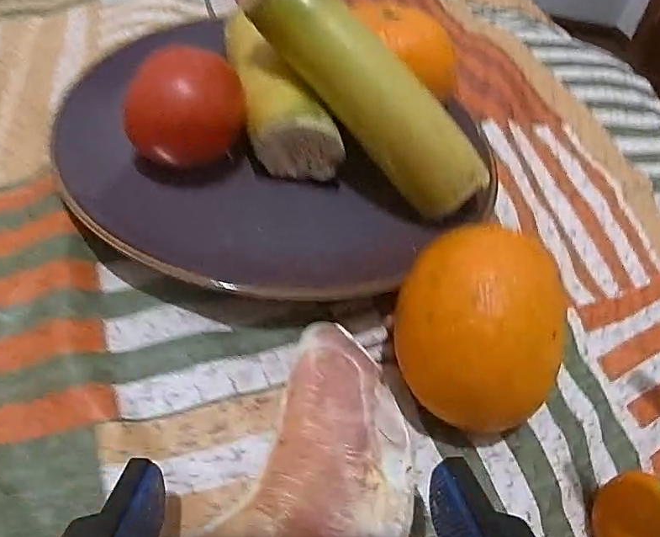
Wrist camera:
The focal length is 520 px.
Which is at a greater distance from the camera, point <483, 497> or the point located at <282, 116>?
The point located at <282, 116> sits farther back.
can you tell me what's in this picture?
a dark plate holding a tomato, greenish-yellow stalk-like pieces and an orange fruit sits on a striped cloth, with more orange fruit and a pale pink piece in front of it.
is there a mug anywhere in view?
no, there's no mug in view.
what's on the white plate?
the plate is actually dark, not white.
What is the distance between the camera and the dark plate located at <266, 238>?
Around 0.189 m.
